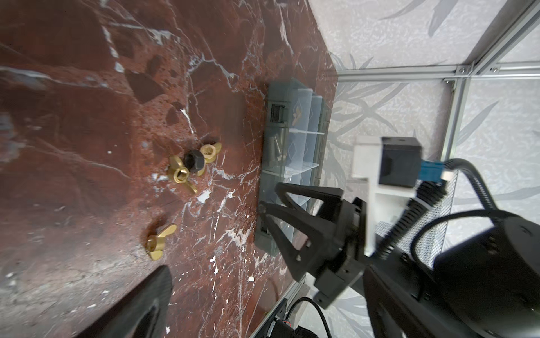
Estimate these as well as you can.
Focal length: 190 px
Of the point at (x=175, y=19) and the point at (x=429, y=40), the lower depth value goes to the point at (x=175, y=19).
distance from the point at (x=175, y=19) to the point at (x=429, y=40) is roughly 63 centimetres
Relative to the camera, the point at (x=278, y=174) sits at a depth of 33 centimetres.
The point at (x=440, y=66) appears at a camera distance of 58 centimetres.
